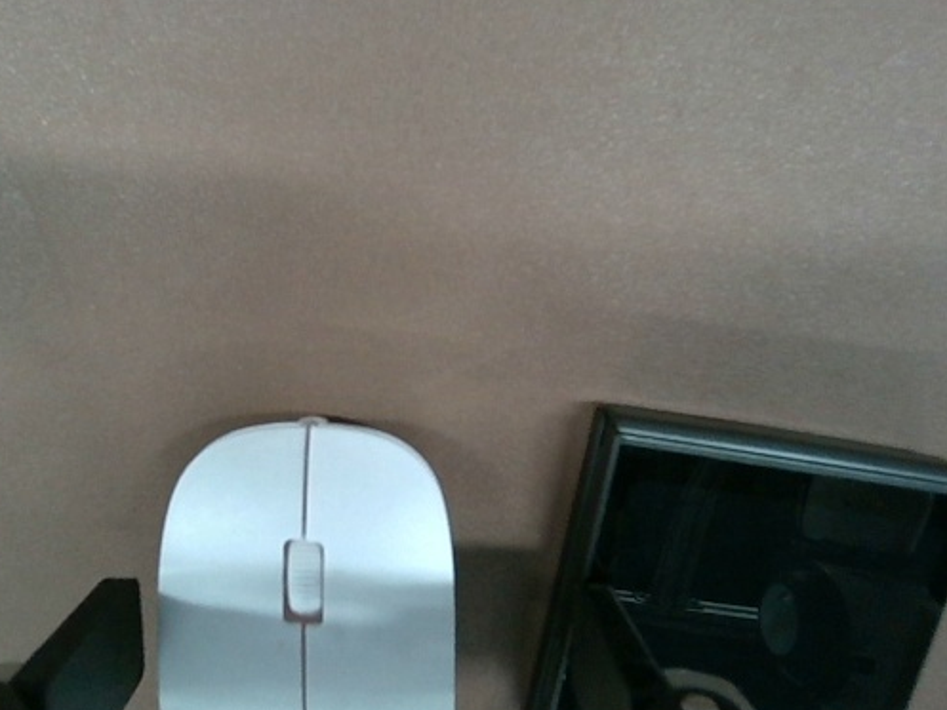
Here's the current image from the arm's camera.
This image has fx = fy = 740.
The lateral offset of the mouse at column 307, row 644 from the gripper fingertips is 0.7 cm to the left.
